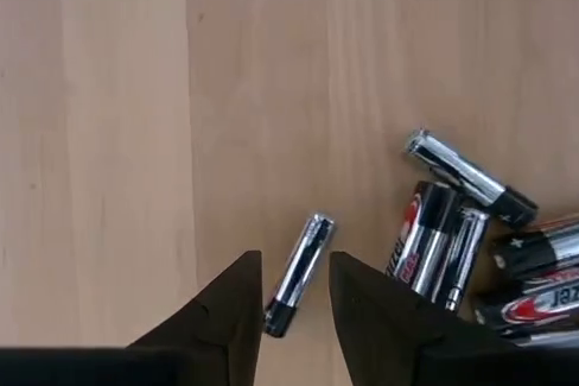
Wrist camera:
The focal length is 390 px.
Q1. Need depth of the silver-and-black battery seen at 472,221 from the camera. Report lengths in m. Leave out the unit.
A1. 0.115

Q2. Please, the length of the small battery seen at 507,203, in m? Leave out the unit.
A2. 0.043

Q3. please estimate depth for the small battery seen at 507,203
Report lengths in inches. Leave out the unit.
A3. 4.4

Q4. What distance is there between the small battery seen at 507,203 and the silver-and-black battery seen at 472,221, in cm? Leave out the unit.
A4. 1.1

